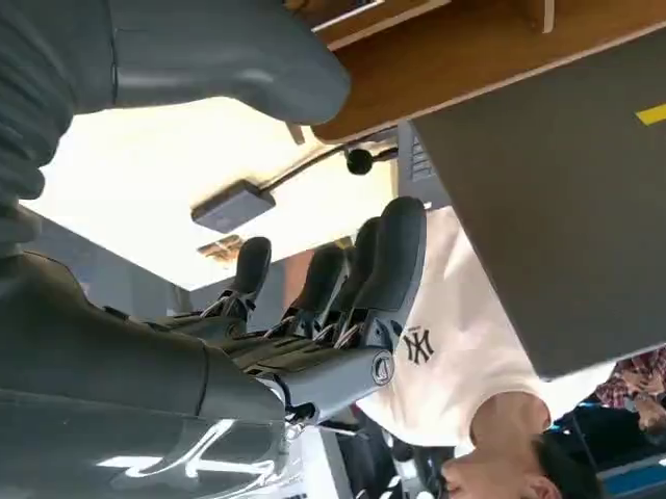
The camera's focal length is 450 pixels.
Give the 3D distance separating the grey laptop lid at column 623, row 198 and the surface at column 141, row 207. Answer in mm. Roughly 394 mm in a straight line.
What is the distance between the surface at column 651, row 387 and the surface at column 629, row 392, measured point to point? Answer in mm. Close to 127 mm.
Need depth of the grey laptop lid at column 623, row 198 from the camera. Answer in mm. 281 mm from the camera.
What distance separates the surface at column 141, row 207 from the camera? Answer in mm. Depth: 426 mm.
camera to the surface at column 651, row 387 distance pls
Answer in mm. It's roughly 2598 mm from the lens.
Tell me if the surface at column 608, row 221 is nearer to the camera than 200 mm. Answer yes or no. No.
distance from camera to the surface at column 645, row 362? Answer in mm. Roughly 2652 mm from the viewpoint.
